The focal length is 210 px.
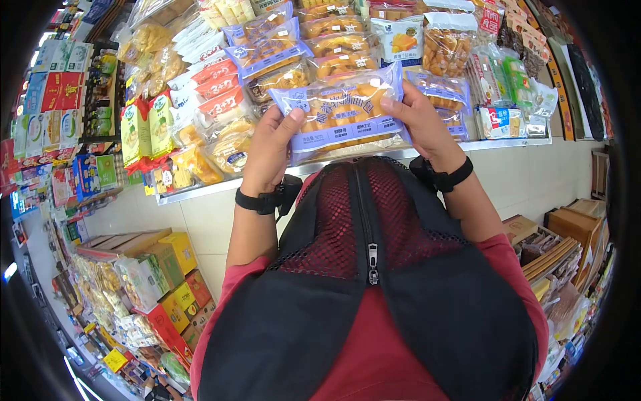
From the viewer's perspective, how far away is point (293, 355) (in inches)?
5.32

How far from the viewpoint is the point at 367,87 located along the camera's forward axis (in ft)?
0.821

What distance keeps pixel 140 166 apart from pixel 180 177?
14.9 cm

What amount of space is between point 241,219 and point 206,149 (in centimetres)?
30.9

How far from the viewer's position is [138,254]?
1.113m

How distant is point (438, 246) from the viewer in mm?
184

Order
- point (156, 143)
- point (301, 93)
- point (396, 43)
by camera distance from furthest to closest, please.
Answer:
point (156, 143)
point (396, 43)
point (301, 93)

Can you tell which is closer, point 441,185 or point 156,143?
point 441,185

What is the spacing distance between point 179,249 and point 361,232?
5.495 ft

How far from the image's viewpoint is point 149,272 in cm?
104.2

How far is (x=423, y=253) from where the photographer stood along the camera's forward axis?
18.3 centimetres

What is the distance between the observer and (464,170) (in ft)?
0.783

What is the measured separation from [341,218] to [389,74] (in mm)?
204

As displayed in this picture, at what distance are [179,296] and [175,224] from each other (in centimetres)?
62.5

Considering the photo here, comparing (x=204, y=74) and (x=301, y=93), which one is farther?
(x=204, y=74)

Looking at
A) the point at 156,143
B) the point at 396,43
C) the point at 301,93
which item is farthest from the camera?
the point at 156,143

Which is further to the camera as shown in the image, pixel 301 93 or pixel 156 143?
pixel 156 143

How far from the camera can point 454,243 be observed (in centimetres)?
18.3

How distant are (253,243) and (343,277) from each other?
0.572 feet

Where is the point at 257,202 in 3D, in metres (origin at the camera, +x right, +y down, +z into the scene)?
(-0.076, 0.009, 0.296)

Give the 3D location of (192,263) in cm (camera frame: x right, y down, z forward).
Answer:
(-99.9, 56.7, 148.6)

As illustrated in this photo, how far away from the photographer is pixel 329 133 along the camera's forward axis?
0.268m

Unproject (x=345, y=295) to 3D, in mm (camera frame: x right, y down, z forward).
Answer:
(34, 91, 173)
